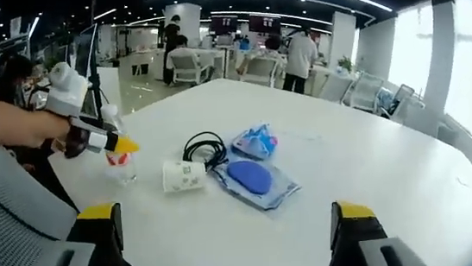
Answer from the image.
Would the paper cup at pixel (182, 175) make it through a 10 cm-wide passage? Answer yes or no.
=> yes
